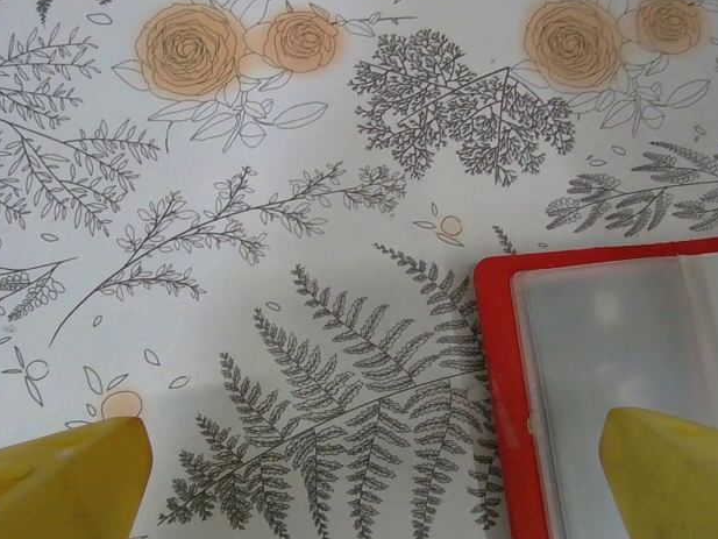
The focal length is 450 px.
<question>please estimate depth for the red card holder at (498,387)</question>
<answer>14.1 centimetres</answer>
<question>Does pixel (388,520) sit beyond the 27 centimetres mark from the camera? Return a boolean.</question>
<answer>False</answer>
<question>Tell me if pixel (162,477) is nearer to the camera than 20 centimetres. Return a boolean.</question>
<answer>True</answer>
